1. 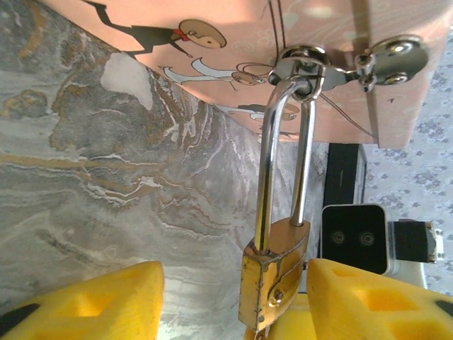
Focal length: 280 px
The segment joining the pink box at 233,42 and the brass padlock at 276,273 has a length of 7cm.
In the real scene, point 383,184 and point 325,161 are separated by 33cm, point to point.
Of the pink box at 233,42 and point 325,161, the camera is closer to the pink box at 233,42.
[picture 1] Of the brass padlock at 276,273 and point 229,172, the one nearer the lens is the brass padlock at 276,273.
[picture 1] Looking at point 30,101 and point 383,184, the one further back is point 383,184.
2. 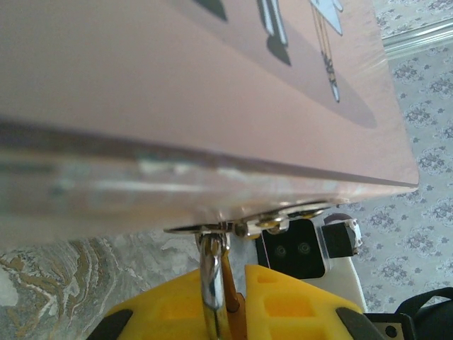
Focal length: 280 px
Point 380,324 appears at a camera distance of 16cm.
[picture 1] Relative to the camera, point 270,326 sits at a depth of 10cm.
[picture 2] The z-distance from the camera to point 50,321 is 12cm.
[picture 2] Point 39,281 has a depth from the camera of 11cm.
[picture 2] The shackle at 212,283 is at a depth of 6cm.
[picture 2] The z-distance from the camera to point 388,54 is 70cm.
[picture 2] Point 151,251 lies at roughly 19cm from the camera.
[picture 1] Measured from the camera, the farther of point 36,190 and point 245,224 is point 245,224.
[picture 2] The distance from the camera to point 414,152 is 65cm.
